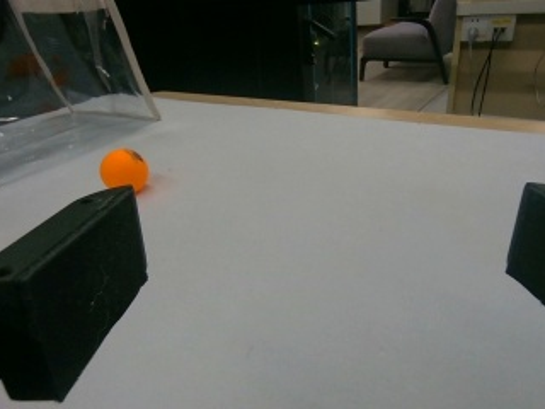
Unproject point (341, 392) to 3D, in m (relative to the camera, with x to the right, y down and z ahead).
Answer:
(0.029, 0.080, 0.154)

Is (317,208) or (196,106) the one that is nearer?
(317,208)

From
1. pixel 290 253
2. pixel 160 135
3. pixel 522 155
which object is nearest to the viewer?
pixel 290 253

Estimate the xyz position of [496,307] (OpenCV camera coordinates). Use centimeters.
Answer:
(11.3, 5.2, 17.8)

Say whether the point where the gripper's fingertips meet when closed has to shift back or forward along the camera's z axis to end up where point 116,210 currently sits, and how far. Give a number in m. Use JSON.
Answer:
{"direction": "back", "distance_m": 0.032}

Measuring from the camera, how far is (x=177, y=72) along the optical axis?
1.465 metres

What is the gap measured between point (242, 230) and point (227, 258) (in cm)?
3.1

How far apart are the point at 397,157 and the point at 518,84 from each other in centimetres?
129.8

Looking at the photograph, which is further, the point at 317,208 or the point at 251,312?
the point at 317,208

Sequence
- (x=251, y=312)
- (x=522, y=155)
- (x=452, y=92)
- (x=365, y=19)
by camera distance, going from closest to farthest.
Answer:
(x=251, y=312) < (x=522, y=155) < (x=452, y=92) < (x=365, y=19)

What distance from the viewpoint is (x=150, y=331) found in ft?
0.660

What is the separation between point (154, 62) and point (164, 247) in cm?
130.8

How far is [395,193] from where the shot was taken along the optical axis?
0.289 metres

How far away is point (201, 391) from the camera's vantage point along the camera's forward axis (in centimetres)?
16.7

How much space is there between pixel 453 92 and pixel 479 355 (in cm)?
151.1

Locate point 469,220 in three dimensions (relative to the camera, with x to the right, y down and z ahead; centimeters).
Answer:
(13.5, 1.1, 24.4)

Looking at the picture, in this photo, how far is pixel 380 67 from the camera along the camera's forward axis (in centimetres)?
348.2

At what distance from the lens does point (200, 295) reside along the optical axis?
22.0 centimetres

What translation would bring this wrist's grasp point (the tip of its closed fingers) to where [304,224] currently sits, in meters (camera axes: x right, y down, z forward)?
(0.006, 0.008, 0.158)

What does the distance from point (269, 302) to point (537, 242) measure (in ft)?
0.494

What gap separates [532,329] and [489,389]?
42 mm

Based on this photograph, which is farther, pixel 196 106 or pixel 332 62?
pixel 332 62

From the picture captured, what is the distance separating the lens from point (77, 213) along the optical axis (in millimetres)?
76

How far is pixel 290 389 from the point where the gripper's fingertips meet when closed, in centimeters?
8.9

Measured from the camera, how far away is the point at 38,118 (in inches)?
19.79

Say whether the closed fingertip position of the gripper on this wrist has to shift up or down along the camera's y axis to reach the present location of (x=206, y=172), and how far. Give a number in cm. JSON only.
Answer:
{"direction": "up", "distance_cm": 3.7}

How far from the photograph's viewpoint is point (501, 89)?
4.365 feet
